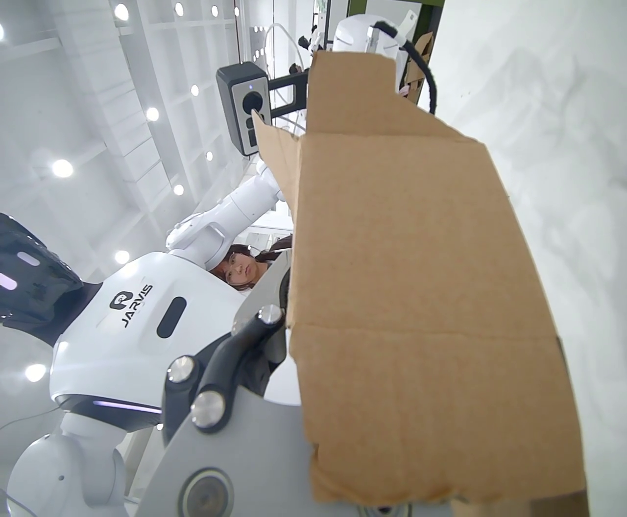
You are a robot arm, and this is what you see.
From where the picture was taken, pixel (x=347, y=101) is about 0.1 m away.
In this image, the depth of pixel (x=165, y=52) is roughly 4.3 m.
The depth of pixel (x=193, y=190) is 5.7 m.
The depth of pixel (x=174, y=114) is 4.8 m.
